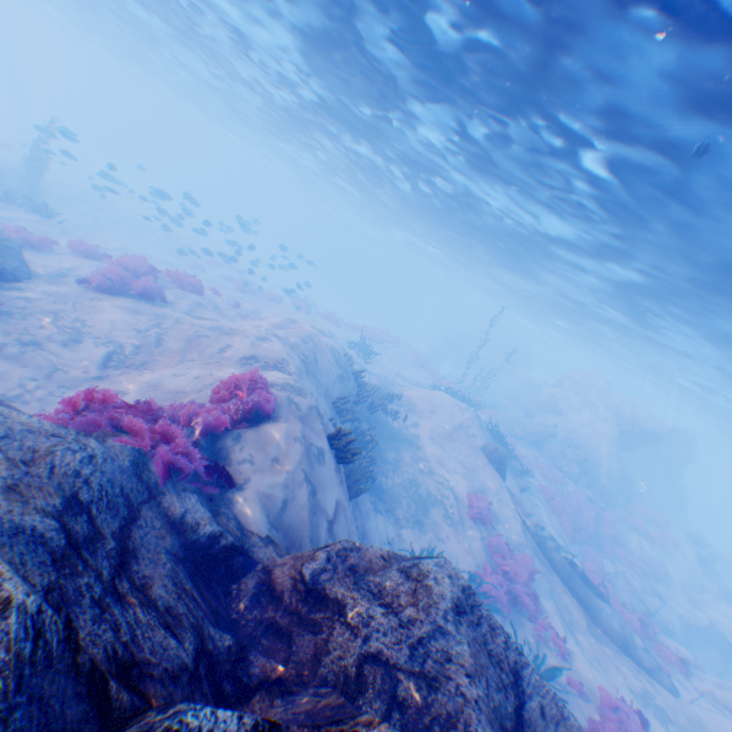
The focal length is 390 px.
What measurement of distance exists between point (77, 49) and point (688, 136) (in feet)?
304

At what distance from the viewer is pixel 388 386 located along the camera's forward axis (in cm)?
2282

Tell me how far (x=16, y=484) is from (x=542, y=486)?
75.9 feet

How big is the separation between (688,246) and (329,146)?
2363cm

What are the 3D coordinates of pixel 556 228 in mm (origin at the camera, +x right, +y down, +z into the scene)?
(8840, -6387, 18072)

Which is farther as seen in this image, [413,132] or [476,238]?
[476,238]

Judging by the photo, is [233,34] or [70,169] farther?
[70,169]

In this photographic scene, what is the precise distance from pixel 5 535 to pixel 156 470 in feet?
7.46

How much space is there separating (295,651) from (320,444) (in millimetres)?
4088

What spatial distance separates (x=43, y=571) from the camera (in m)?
2.75

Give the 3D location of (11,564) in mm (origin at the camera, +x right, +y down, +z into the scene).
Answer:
(-2202, 1237, 2464)

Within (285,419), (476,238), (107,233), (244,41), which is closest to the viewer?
(285,419)

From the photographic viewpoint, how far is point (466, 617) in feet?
14.2

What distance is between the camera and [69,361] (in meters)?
9.46

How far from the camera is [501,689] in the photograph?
4011 mm

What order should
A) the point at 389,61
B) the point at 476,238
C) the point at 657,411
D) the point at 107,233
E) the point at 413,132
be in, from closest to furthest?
the point at 389,61
the point at 413,132
the point at 476,238
the point at 107,233
the point at 657,411

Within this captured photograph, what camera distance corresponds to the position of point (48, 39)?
81.2 metres

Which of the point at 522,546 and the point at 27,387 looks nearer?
the point at 27,387

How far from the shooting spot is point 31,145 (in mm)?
38796

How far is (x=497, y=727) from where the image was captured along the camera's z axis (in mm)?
3567

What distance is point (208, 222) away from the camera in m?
23.3

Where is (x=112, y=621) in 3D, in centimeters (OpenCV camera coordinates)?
(-188, 189, 292)

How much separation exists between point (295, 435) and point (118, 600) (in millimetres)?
4157
